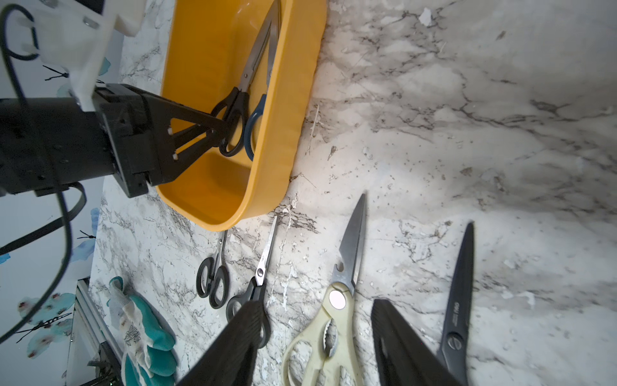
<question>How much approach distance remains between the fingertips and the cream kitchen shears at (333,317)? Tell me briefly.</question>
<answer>Approximately 61 millimetres.</answer>
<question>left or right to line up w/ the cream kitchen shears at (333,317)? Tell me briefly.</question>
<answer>My answer: right.</answer>
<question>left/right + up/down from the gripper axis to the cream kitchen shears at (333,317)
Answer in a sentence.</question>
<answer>It's 20 millimetres right and 89 millimetres down in the gripper's frame.</answer>
